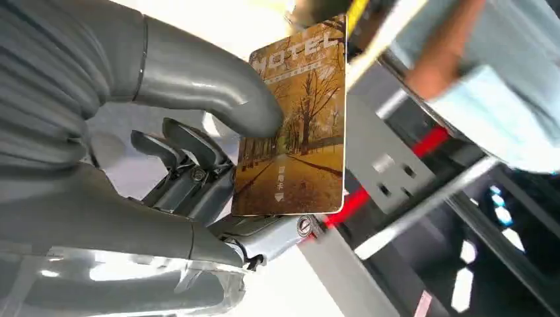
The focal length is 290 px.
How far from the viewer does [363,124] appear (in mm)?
1100

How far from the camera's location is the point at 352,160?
108.7 cm

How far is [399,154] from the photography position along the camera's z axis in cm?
100.5

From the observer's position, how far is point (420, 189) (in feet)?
3.07

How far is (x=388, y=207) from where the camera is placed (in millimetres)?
974

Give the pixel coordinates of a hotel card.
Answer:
(297, 132)

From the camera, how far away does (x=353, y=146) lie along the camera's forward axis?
1.10 meters
